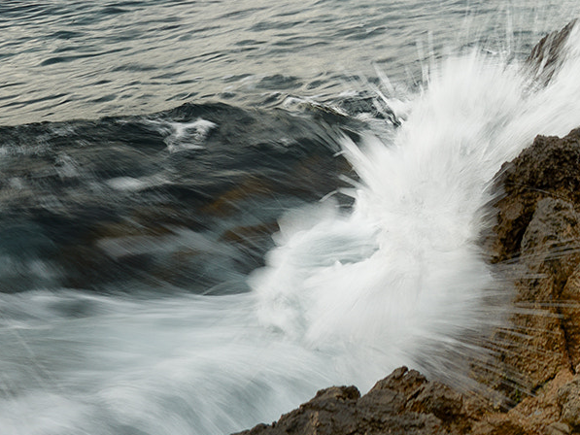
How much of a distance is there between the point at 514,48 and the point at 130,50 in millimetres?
6054

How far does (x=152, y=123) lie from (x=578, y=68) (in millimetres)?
5244

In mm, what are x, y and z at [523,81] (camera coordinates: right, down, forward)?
(3074, -1794, 9257)

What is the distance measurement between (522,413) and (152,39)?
35.0 ft

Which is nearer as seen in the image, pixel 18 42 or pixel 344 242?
pixel 344 242

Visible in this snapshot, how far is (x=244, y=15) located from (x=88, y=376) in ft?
34.7

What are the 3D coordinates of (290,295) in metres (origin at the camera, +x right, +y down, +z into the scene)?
(0.01, 0.58, 5.28)

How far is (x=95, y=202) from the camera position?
23.5 feet

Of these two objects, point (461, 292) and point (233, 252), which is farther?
point (233, 252)

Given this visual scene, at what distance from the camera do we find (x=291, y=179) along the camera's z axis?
7782mm

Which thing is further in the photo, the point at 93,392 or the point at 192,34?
the point at 192,34

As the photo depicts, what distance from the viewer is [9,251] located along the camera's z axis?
6251 mm

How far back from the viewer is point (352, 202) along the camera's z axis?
7.14m

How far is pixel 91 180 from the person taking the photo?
25.1 feet

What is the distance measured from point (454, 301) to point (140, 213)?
3.70 metres

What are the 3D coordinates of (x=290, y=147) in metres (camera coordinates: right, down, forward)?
(0.03, -0.81, 8.49)

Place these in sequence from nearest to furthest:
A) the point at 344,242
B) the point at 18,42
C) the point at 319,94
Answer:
the point at 344,242, the point at 319,94, the point at 18,42

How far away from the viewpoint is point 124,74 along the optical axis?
425 inches

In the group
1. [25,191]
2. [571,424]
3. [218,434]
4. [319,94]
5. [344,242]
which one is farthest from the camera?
[319,94]

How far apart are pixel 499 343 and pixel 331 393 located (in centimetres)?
122

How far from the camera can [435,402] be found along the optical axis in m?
2.82

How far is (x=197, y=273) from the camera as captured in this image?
5.95 metres

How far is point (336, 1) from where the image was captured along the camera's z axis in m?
14.7
